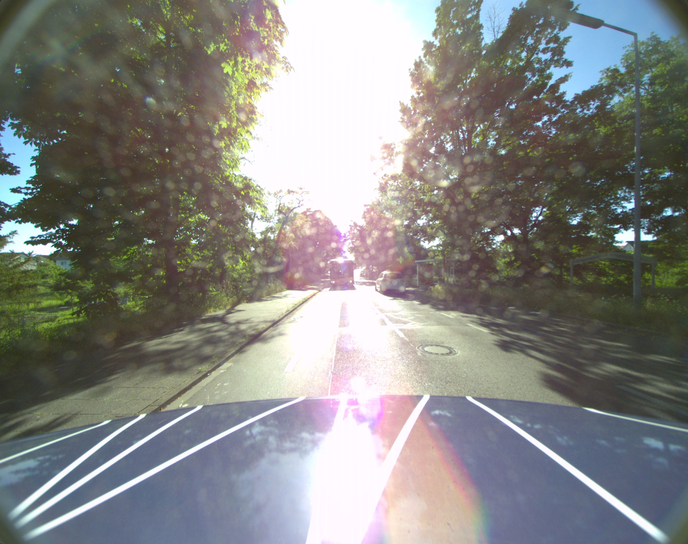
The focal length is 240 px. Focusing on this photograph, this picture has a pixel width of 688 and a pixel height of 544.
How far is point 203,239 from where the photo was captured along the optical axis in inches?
459

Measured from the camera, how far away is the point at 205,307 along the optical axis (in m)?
9.25

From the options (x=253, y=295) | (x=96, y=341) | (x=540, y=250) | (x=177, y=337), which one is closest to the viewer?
(x=96, y=341)

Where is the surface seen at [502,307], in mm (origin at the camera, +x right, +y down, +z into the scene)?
(6785, 1406, 10439)

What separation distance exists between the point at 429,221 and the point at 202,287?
75.3ft

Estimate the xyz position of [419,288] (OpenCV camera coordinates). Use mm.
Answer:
(6565, 1219, 21491)

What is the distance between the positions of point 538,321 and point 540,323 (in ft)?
1.28

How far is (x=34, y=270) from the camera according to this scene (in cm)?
944

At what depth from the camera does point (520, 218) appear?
1830cm

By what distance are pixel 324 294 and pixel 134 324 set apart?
12576mm

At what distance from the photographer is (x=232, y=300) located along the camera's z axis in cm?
1137

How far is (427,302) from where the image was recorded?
12.9 m

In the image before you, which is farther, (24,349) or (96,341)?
(96,341)

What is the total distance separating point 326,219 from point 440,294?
3276 centimetres

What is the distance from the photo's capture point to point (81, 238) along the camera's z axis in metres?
6.58

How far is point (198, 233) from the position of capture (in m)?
10.8

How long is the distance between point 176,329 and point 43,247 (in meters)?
4.16

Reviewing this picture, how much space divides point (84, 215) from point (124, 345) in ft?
17.4

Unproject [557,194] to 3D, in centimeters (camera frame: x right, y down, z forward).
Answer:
(803, -302, 914)

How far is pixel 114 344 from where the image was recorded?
5.28m

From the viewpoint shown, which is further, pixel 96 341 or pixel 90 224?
pixel 90 224

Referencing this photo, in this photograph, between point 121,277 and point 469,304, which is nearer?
point 121,277

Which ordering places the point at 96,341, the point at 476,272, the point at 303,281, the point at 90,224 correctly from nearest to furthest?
the point at 96,341, the point at 90,224, the point at 303,281, the point at 476,272
